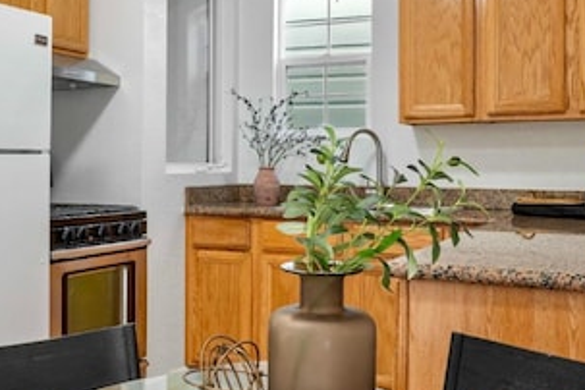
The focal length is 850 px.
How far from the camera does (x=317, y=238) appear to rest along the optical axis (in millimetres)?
1141

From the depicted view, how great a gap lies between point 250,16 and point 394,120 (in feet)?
3.50

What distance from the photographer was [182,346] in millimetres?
4338

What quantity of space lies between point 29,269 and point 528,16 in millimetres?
2505

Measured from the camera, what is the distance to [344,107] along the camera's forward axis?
4.81m

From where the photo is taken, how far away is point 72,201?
13.4ft

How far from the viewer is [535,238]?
9.47 ft

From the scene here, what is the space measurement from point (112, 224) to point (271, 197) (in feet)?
3.68

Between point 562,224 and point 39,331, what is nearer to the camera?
point 39,331

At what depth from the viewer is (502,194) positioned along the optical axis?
4427 millimetres

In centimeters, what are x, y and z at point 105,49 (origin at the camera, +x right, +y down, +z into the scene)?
(-91, -71, 403)

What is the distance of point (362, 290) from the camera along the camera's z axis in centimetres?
397

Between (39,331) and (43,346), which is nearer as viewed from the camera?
(43,346)

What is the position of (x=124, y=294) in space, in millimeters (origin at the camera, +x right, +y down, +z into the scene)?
(-752, 446, 3750)

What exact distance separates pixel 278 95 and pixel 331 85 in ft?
1.02

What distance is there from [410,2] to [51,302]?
224 centimetres

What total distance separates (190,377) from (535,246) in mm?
1338

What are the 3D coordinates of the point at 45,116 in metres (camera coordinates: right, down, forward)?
(-0.91, -0.29, 3.05)

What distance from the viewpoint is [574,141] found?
4311 mm

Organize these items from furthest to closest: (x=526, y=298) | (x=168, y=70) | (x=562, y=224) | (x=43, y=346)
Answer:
(x=168, y=70)
(x=562, y=224)
(x=526, y=298)
(x=43, y=346)

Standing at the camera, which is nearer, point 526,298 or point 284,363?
point 284,363

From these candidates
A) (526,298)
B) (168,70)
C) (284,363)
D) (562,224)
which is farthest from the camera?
(168,70)

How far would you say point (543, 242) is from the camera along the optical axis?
273cm
